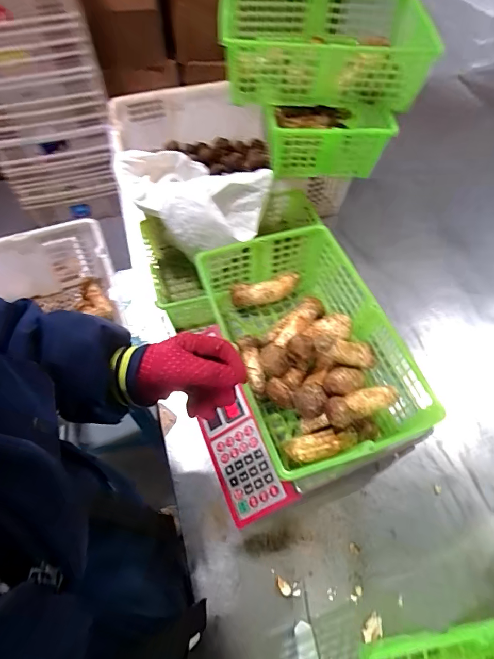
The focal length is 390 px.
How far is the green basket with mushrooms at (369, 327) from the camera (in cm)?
57.0
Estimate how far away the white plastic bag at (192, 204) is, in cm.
76.2
